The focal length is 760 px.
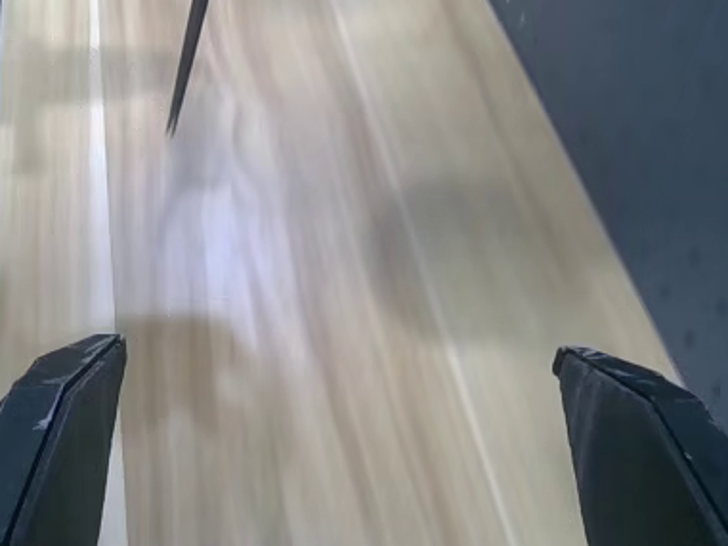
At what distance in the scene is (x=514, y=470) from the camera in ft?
0.966

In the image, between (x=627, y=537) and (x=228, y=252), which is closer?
(x=627, y=537)

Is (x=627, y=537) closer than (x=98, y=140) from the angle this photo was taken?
Yes

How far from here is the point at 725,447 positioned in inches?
3.72

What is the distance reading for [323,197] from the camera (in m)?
0.365

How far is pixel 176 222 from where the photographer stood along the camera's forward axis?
337 mm

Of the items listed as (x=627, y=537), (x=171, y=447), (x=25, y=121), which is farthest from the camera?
(x=25, y=121)

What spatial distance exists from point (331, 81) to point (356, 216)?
0.097 meters

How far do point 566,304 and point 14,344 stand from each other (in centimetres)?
23.8

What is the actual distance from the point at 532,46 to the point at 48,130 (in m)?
0.263

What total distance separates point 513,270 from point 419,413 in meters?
0.093

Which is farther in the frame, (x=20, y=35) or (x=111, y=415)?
(x=20, y=35)

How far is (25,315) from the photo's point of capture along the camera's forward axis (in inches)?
11.50

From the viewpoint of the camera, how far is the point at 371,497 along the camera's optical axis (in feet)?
0.905

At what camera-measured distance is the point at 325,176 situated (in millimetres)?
373

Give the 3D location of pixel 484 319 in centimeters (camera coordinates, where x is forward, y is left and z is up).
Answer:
(33.8, -5.2, -2.1)

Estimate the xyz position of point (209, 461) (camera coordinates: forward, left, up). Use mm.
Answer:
(272, 57, -69)

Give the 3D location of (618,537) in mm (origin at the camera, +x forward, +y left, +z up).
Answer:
(105, -34, -36)

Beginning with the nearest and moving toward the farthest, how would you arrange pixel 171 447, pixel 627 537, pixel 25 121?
pixel 627 537
pixel 171 447
pixel 25 121

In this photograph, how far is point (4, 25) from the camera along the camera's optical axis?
394 millimetres

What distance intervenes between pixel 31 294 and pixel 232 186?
10.7cm

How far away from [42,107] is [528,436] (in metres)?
0.274

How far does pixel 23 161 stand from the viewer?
34.1cm
